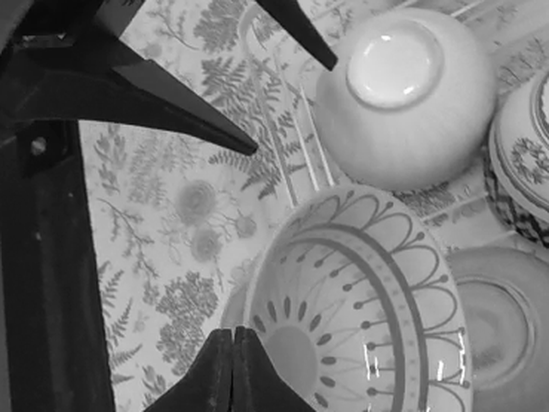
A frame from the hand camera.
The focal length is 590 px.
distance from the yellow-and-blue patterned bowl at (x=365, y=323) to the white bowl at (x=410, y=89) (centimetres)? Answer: About 17.0 centimeters.
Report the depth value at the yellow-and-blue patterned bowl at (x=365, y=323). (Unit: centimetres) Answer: About 22.5 centimeters.
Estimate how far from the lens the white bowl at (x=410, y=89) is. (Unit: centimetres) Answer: About 34.7 centimeters.
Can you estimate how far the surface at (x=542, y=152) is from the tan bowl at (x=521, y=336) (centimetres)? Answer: About 9.7 centimeters.
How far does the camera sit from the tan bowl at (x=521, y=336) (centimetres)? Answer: About 29.2 centimeters.
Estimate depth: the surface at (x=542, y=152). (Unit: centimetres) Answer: About 31.5 centimeters.
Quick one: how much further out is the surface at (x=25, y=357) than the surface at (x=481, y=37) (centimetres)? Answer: About 9.2 centimeters.
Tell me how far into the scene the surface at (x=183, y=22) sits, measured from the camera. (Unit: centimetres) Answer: About 57.8 centimeters.
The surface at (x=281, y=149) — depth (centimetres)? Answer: About 48.6 centimeters.
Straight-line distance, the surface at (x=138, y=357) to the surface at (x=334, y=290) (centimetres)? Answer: About 31.1 centimeters.
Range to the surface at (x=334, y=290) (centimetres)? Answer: About 22.1 centimeters.
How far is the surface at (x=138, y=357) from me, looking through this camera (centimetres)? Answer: About 48.2 centimeters.
